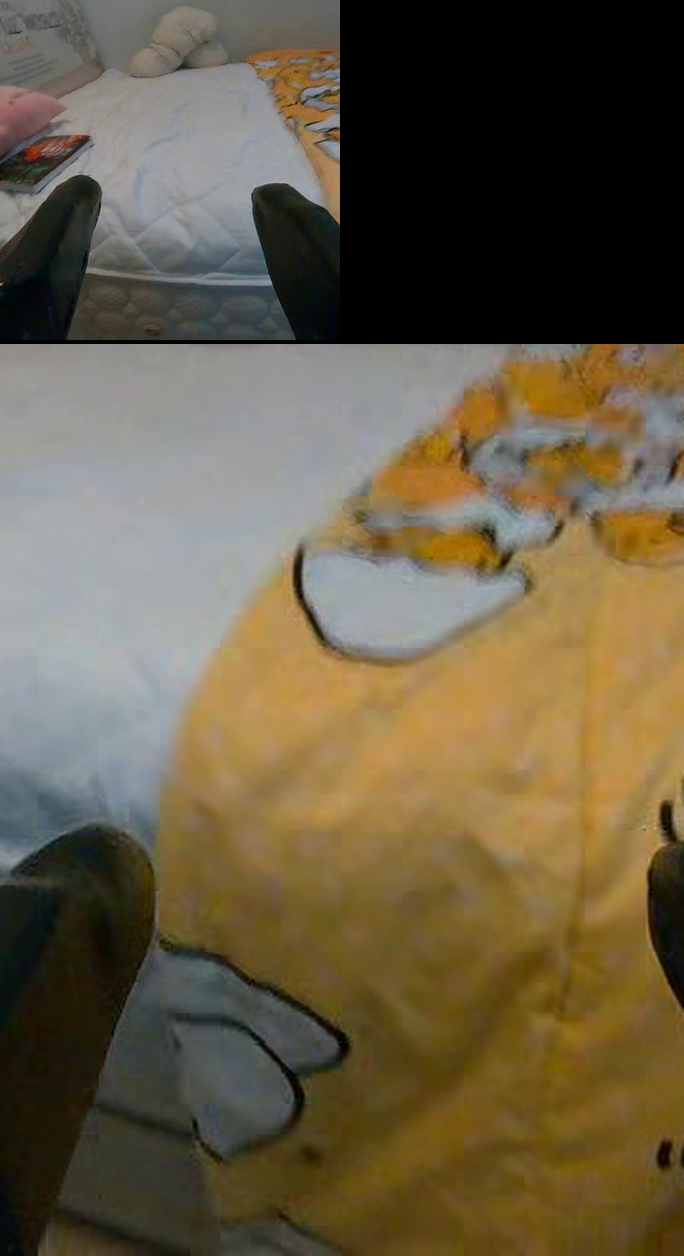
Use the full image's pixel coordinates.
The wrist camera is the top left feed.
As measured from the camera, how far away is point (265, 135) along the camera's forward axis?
578mm

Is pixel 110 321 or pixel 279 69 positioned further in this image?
pixel 279 69

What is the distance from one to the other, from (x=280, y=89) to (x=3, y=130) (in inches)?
27.80

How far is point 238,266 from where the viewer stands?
1.225 ft

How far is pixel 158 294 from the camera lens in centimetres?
39.3

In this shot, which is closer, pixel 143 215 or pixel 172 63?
pixel 143 215

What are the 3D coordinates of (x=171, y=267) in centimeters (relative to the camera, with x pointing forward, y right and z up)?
(38.2, 0.2, -12.8)

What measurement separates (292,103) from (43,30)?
98.2 centimetres

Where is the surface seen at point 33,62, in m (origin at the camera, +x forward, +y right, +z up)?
(1.048, -0.507, 0.399)

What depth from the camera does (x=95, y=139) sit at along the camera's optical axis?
25.18 inches

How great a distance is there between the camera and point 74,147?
598 millimetres

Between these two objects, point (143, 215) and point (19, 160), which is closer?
point (143, 215)

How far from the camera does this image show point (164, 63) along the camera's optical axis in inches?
51.28

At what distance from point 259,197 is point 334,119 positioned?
0.575 meters

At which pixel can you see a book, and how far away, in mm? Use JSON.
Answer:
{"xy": [38, 161], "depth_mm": 564}

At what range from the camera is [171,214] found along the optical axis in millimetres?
408

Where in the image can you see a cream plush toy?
(177, 39)

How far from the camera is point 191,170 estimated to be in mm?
486

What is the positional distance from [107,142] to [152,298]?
343 mm
